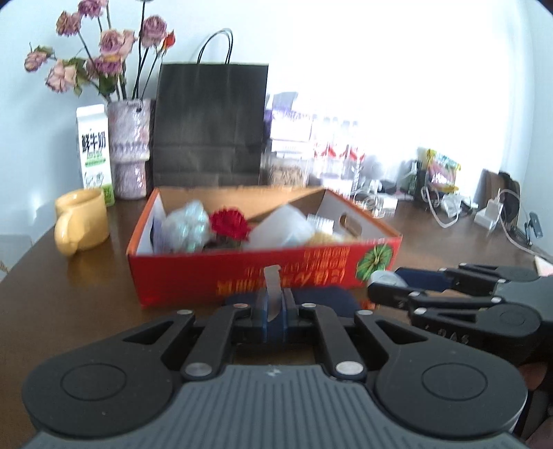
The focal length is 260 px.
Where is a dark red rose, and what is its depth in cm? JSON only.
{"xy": [229, 223], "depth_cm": 31.7}
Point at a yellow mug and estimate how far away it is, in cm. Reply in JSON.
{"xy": [81, 212], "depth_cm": 31.3}
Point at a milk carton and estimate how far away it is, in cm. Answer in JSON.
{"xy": [95, 167], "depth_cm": 45.4}
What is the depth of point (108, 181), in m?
0.490
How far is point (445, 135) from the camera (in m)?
0.792
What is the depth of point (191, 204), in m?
0.304
